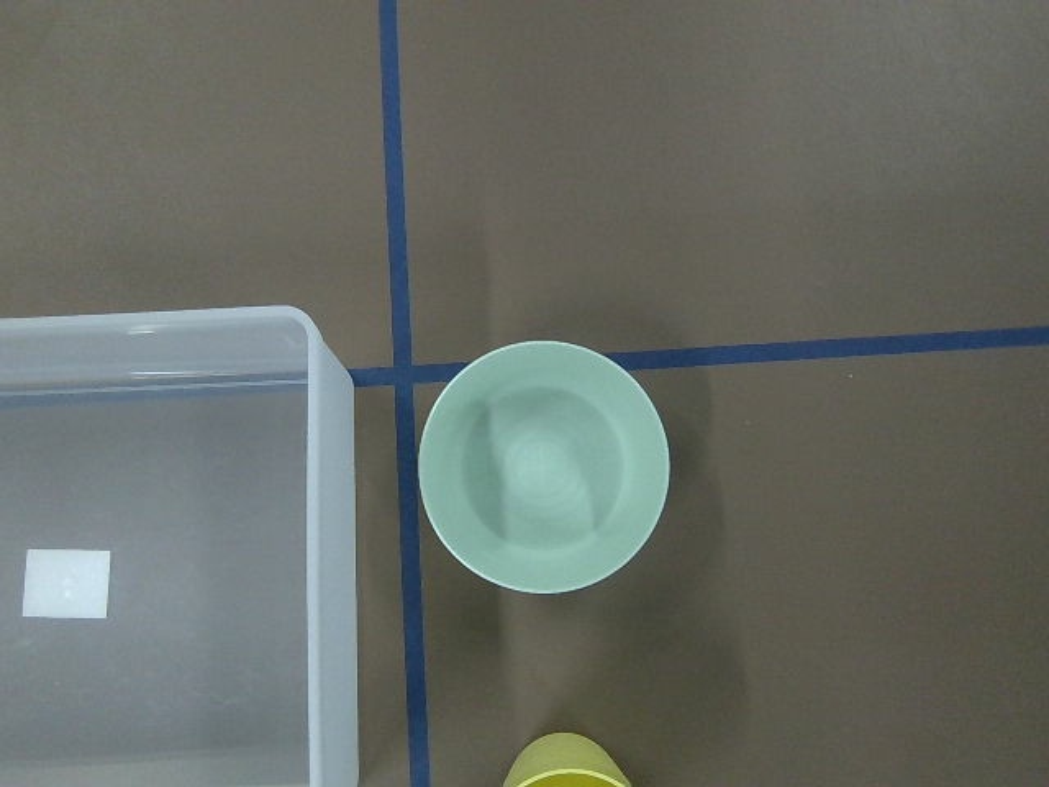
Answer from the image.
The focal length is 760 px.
For the mint-green bowl, the width is 0.119 m.
Looking through the camera, the mint-green bowl is about 0.405 m away.
